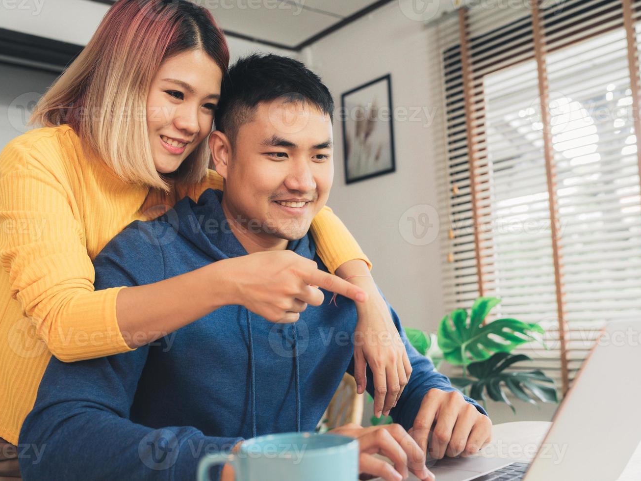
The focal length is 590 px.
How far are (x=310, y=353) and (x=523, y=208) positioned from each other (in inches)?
68.7

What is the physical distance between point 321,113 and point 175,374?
0.54m

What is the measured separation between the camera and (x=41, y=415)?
707 mm

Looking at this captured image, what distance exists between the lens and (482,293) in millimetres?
2646

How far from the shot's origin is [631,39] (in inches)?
86.7

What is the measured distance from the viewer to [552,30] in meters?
2.47

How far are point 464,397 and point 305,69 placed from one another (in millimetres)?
684

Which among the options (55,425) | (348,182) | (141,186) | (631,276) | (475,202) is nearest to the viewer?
(55,425)

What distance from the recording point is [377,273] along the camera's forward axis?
320cm

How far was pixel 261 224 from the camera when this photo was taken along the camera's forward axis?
3.71ft

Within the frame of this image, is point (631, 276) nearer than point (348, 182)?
Yes

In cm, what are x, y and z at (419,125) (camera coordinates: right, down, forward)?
(50, -58, 297)

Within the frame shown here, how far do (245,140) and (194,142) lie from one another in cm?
12

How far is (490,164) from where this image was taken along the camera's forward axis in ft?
8.83

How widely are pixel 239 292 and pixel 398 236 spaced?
2473mm

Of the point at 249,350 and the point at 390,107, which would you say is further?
the point at 390,107

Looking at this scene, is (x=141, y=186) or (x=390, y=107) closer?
(x=141, y=186)

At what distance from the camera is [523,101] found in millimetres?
2553

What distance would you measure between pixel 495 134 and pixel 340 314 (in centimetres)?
180

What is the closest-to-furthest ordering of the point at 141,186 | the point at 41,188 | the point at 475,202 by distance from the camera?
1. the point at 41,188
2. the point at 141,186
3. the point at 475,202

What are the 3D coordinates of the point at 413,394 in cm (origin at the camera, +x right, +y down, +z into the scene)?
(16, 27, 104)

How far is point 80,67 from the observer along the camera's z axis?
1129 millimetres

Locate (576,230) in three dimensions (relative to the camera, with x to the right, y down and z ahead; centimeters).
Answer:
(101, -4, 234)
